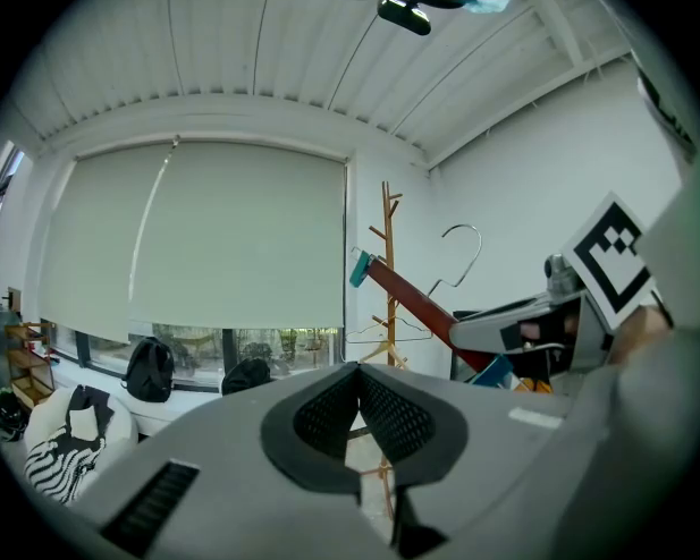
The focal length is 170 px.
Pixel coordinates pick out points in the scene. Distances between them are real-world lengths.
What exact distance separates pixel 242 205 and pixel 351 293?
1133 millimetres

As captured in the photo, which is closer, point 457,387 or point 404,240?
point 457,387

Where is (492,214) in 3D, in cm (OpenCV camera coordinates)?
(130.0, -59.3, 123.0)

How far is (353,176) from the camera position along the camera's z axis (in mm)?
1457

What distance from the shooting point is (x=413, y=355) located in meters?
1.43

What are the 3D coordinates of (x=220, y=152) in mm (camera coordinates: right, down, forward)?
(-1172, -1151, 1108)

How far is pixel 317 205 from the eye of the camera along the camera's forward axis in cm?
144.1

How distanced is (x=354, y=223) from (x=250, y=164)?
108.6 centimetres

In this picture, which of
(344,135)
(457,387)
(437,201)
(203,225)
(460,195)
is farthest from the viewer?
(437,201)

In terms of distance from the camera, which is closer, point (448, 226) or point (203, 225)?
point (203, 225)

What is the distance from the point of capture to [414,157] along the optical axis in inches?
64.79

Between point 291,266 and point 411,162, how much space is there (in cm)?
179.4

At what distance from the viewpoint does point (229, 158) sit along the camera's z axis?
3.748 ft

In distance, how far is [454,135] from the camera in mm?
1331

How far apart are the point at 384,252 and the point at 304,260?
0.65m

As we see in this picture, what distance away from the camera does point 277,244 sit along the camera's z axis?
1266 millimetres

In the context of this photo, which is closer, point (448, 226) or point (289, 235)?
point (289, 235)

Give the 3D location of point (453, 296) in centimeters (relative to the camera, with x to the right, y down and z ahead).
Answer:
(107.4, 17.4, 162.0)

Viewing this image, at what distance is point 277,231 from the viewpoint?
1275 mm

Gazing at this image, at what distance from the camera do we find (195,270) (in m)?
0.99

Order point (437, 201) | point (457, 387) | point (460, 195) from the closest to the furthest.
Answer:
point (457, 387) → point (460, 195) → point (437, 201)

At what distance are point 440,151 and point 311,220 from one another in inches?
65.19

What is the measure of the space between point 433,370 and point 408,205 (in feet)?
5.57
